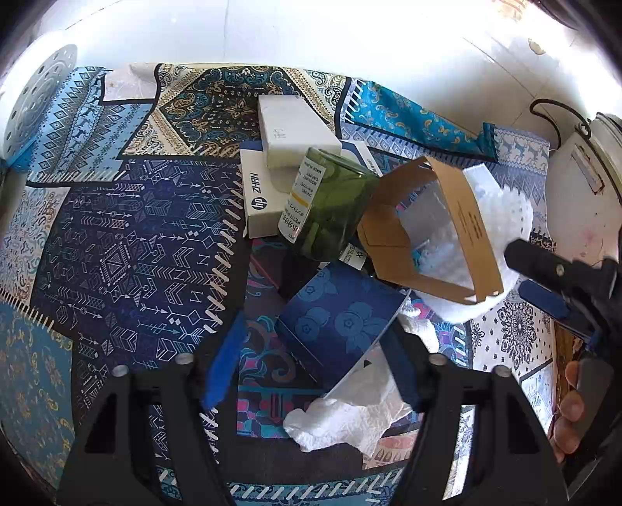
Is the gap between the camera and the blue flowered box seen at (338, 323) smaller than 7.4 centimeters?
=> no
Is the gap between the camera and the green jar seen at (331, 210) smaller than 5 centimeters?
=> no
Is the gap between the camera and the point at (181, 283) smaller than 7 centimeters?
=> no
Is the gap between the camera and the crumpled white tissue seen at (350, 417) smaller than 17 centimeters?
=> yes
